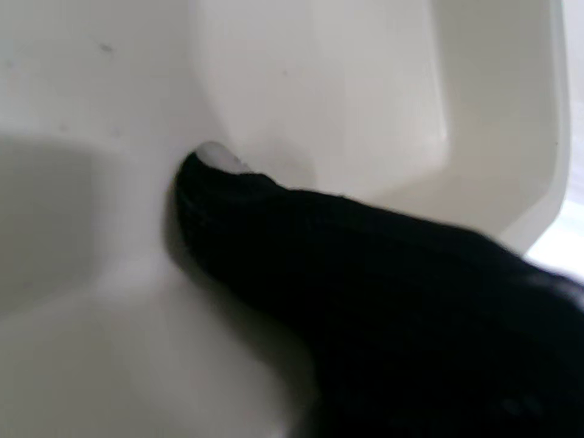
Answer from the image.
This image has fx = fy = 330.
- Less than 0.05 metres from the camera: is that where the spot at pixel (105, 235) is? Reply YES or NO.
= NO.
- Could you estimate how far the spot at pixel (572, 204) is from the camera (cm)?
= 24
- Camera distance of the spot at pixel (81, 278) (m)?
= 0.10
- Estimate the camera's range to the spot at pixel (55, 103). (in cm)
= 9
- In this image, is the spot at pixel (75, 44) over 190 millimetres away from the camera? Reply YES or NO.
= NO.
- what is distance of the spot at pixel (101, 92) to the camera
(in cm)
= 10
